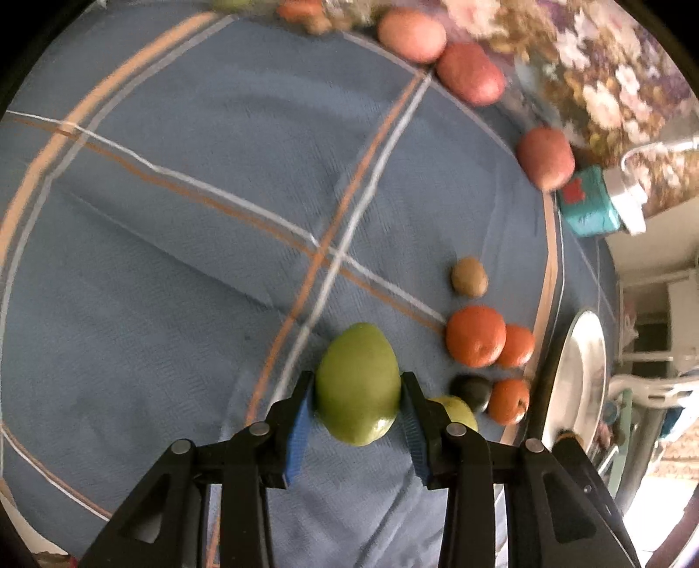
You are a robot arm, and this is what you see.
The green fruit near column 357, row 385 appears at a camera distance of 112 mm.
Of pixel column 129, row 285 and pixel column 292, row 87, the one farther from the camera is pixel column 292, row 87.
The distance separating pixel column 338, row 84 and pixel column 388, row 191 is roughly 102 mm.
Measured from the camera, the farther of pixel column 338, row 84 and pixel column 475, row 183 is pixel column 475, row 183.
The straight-line distance between the green fruit near column 357, row 385 and pixel column 475, row 183 is 190 mm.
